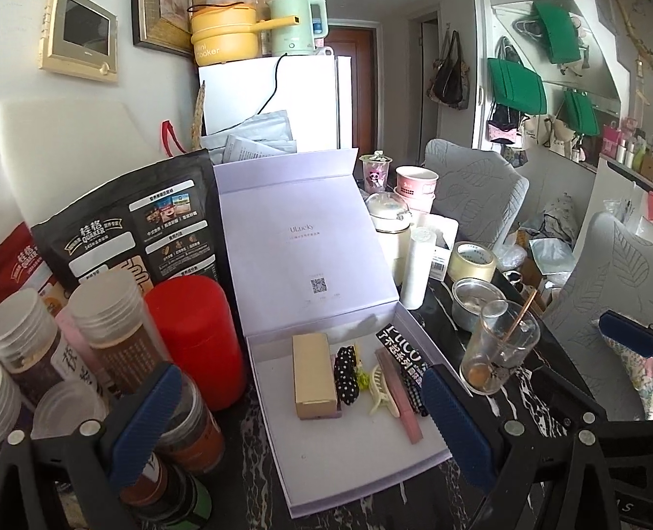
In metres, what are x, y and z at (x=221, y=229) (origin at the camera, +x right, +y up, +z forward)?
(-0.139, 0.049, 0.384)

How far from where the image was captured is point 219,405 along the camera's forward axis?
317mm

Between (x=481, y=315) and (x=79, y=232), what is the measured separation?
475mm

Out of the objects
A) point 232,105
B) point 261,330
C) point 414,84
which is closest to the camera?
point 261,330

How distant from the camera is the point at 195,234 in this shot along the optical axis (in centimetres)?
35.0

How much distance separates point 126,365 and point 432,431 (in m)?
0.331

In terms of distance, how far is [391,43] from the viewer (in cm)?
271.9

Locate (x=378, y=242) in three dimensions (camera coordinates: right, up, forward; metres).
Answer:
(0.079, 0.034, 0.452)

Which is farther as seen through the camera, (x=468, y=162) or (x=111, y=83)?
(x=468, y=162)

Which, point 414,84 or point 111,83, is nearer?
point 111,83

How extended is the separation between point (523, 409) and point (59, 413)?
49.9 centimetres

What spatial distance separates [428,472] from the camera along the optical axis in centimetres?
26.5

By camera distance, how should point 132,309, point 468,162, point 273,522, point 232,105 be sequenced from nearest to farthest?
point 132,309
point 273,522
point 468,162
point 232,105

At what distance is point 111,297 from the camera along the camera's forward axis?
16.4 cm

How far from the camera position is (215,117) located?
87.0cm

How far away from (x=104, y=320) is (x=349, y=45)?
407.7cm

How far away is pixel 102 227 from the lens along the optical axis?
0.878 ft

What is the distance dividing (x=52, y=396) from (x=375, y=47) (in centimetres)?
408.6

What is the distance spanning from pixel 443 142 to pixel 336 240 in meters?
0.675

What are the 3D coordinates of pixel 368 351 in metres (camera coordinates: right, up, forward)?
(0.062, -0.123, 0.416)

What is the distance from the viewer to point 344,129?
3.263ft

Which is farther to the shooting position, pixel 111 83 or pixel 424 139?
pixel 424 139

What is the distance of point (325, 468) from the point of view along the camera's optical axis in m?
0.272
